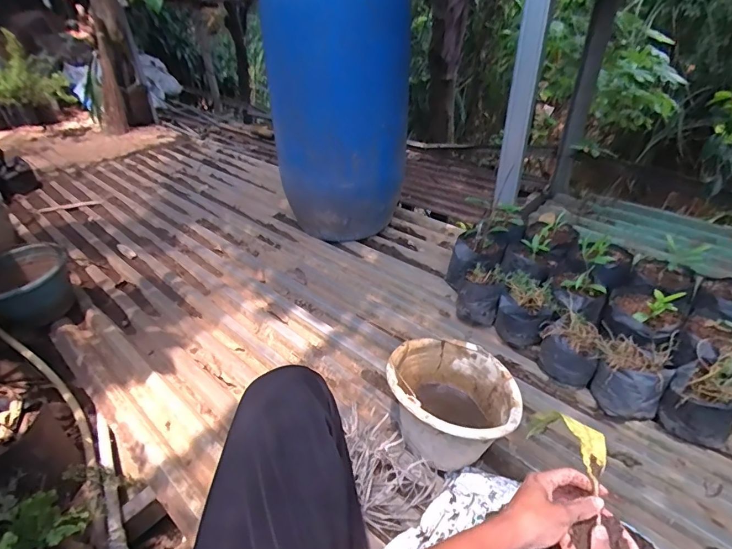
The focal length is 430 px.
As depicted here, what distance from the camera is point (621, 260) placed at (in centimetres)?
113.7

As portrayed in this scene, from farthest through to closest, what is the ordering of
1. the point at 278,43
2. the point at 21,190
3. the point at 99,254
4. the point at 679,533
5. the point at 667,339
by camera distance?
1. the point at 21,190
2. the point at 99,254
3. the point at 278,43
4. the point at 667,339
5. the point at 679,533

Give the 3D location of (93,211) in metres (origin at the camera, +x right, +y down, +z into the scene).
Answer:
(-1.104, -0.254, 1.697)

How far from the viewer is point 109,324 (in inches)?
46.26

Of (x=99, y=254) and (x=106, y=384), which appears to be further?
(x=99, y=254)

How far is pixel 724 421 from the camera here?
0.835 metres

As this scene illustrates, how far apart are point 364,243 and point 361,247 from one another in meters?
0.020

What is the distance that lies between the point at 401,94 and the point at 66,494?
1.306 meters

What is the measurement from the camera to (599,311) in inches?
40.91

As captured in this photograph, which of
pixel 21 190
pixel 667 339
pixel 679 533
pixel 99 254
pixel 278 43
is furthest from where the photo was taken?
pixel 21 190

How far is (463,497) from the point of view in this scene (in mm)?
726

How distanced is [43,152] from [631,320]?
269.1 cm

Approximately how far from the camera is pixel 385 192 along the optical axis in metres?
1.462

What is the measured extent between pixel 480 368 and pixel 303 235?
91.3 centimetres

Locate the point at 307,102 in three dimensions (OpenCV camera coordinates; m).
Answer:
(-0.177, -0.522, 1.291)

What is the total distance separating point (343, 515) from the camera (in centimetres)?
44.8

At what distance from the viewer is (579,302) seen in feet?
3.403

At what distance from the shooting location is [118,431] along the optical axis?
35.94 inches

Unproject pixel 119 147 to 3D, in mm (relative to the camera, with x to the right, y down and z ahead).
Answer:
(-1354, -696, 2307)

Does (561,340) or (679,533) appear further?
(561,340)

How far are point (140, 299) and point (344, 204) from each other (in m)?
0.704

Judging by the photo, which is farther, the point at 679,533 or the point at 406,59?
the point at 406,59

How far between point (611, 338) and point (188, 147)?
2.250 m
